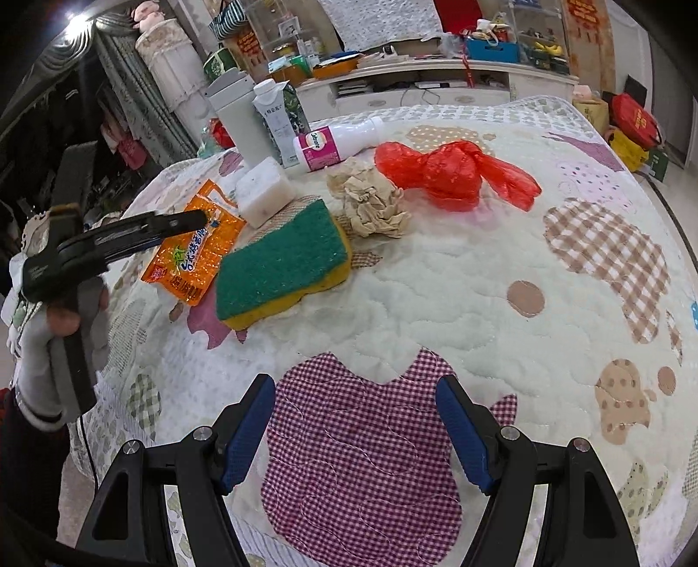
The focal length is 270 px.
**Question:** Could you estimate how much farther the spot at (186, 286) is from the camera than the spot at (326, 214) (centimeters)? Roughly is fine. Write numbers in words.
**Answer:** four centimetres

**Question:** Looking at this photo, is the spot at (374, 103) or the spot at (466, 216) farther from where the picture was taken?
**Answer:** the spot at (374, 103)

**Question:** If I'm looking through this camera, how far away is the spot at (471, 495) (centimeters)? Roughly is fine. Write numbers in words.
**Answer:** nine centimetres

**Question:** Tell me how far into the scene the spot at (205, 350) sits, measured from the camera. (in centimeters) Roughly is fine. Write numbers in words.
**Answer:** nineteen centimetres

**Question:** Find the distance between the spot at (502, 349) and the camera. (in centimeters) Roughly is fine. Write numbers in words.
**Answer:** twelve centimetres

